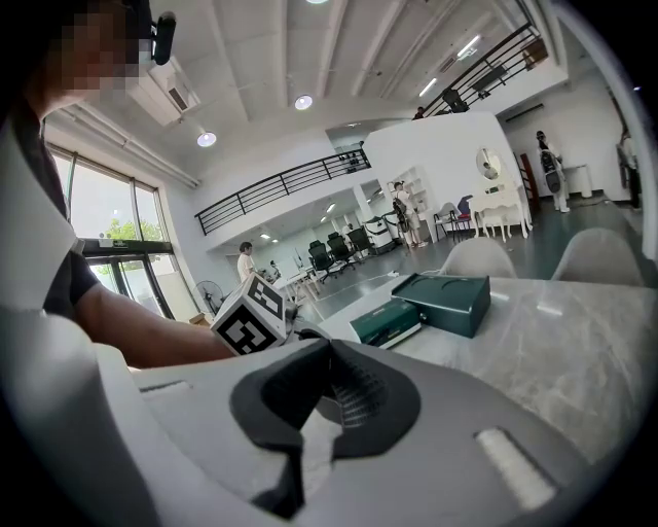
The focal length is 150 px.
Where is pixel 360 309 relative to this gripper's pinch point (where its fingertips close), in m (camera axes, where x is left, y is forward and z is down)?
(-0.128, 0.512, 0.143)

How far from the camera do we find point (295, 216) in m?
5.468

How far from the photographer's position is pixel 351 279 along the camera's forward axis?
367.0 cm

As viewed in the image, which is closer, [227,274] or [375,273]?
[375,273]

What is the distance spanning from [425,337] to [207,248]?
5773 mm

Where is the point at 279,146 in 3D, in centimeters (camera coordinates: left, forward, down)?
(178.9, 447.7, -397.7)

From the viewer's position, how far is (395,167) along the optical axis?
400.6 cm

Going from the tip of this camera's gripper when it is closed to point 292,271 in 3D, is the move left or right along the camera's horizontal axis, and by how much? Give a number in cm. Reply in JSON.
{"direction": "left", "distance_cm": 55.7}

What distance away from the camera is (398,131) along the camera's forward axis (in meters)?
3.224

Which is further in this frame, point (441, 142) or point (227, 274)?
point (227, 274)

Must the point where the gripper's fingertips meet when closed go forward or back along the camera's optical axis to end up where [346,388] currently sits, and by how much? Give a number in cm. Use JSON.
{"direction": "back", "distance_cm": 2.4}

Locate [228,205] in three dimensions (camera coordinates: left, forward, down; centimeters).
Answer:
(335.3, 437.8, -185.5)

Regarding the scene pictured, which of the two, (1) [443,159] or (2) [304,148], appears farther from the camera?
(2) [304,148]

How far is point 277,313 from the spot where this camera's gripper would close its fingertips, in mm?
93

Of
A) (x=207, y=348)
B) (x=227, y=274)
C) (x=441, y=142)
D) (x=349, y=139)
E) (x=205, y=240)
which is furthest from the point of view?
(x=349, y=139)

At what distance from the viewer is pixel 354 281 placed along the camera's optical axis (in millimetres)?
3402

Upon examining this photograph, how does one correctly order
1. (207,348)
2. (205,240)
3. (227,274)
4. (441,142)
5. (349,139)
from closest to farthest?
(207,348) → (441,142) → (205,240) → (227,274) → (349,139)

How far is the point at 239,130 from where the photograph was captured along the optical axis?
4085mm

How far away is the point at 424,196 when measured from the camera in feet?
11.461

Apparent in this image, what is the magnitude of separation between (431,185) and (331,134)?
450.5 centimetres

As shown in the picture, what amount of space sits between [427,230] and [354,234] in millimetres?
2070

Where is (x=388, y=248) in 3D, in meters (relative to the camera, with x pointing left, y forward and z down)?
(-1.725, 4.507, -0.402)

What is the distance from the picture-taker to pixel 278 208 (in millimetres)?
4660

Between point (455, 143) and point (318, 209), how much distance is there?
4.684 m

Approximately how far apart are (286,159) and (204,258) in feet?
13.636

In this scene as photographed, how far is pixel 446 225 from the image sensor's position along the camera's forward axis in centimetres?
330.8

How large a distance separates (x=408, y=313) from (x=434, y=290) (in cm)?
11.0
